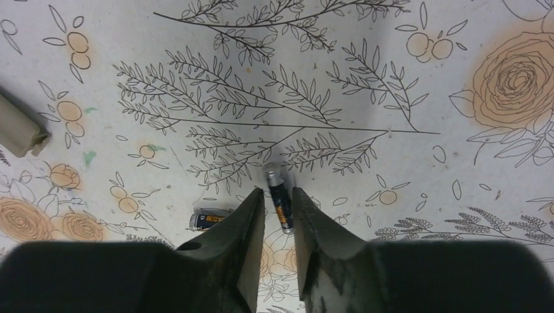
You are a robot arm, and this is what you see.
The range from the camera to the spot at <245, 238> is 3.2 inches.
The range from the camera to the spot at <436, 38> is 4.5 inches.
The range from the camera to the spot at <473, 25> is 4.4 inches.
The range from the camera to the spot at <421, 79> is 4.8 inches.
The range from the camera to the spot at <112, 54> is 5.1 inches.
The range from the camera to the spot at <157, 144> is 5.9 inches.
